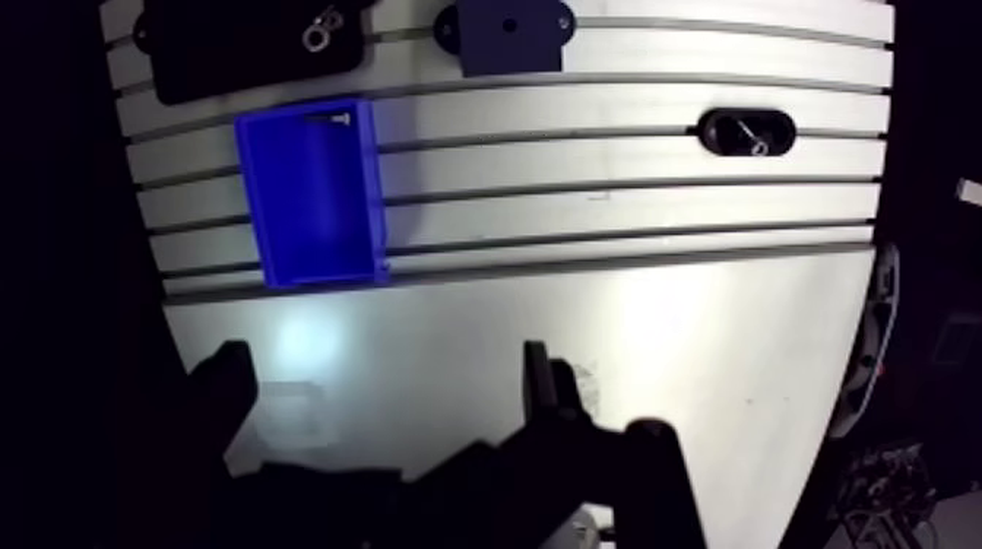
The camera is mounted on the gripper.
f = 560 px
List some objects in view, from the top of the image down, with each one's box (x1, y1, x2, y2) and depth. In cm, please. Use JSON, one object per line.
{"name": "black oval holder", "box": [433, 0, 577, 77], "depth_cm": 37.7}
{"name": "black oval holder", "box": [133, 0, 374, 105], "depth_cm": 42.0}
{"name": "metal ring", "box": [302, 25, 330, 53], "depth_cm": 42.8}
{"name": "blue plastic bin", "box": [235, 99, 387, 288], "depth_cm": 49.1}
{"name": "black oval holder", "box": [696, 108, 796, 156], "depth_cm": 46.2}

